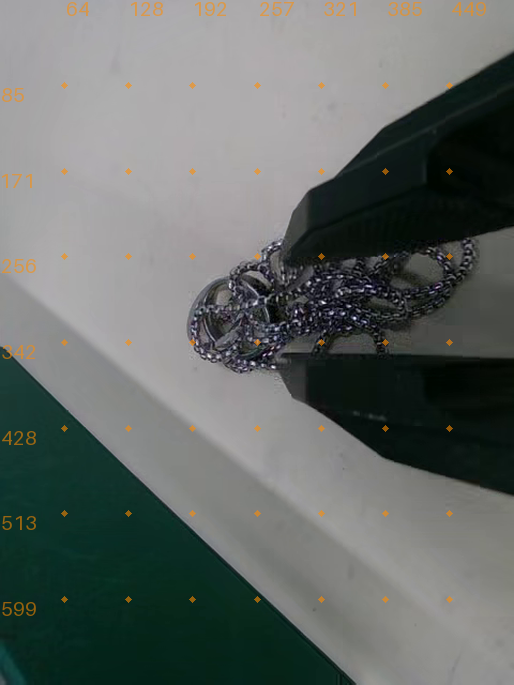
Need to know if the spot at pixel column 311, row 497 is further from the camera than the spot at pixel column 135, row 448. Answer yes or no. No.
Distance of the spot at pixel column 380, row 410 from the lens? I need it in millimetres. Maybe 65 millimetres.
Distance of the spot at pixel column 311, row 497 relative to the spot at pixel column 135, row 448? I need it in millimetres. Somewhere around 61 millimetres.
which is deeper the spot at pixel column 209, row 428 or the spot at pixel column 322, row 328 I think the spot at pixel column 209, row 428.
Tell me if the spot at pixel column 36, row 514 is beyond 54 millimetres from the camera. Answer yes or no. Yes.
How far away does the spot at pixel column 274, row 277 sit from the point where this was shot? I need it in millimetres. The depth is 112 millimetres.
